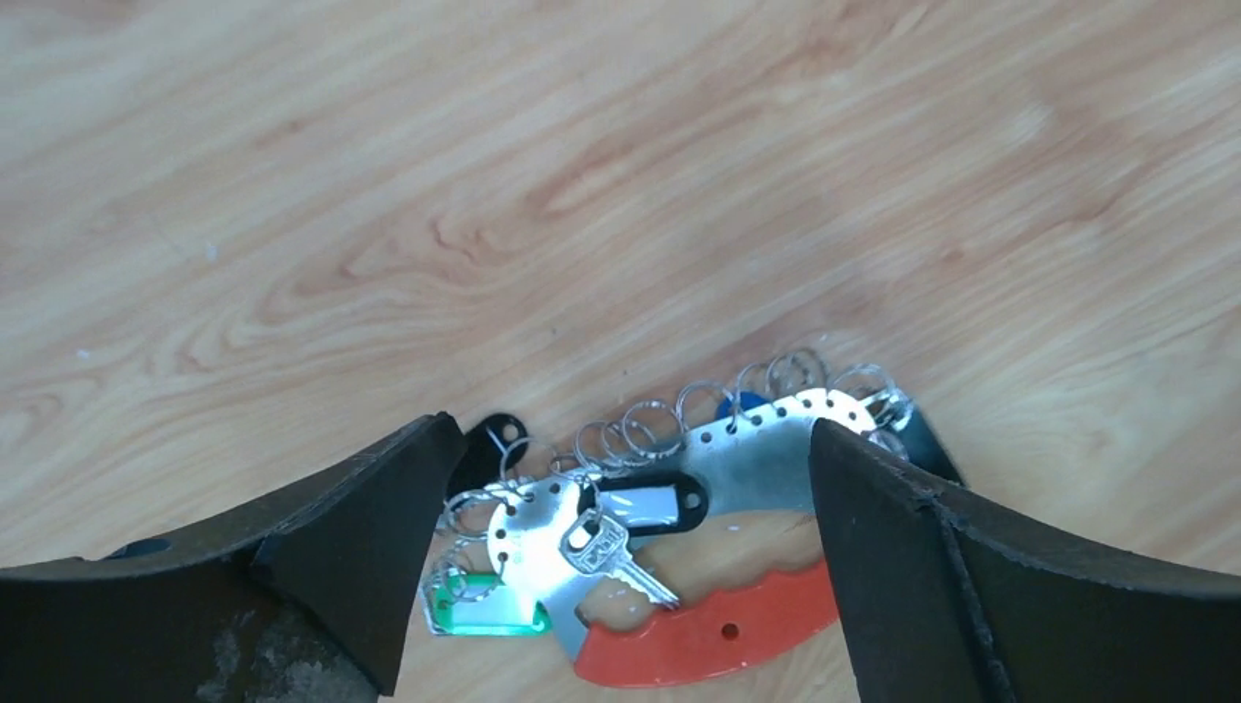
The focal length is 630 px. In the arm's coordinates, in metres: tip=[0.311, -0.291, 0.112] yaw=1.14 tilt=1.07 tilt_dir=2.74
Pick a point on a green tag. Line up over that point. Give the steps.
Green tag: pixel (505, 615)
Where the gripper would land: (636, 447)
Offset right in the image ≈ -0.048 m
Offset up in the image ≈ -0.063 m
Image right, in the arm's axes = (cos(yaw), sin(yaw)) = (cos(1.14), sin(1.14)) = (0.418, 0.909)
Image up, in the arm's axes = (-sin(yaw), cos(yaw)) = (-0.909, 0.418)
Move = offset right × image right + offset up × image up = -0.048 × (0.418, 0.909) + (-0.063) × (-0.909, 0.418) = (0.037, -0.070) m
Goal = tip + move = (0.311, -0.291) + (0.037, -0.070) = (0.348, -0.361) m
Length of the move = √(0.037² + (-0.070)²) = 0.079 m
Lined up before moving (within 0.02 m)? 0.079 ≥ 0.02, so no
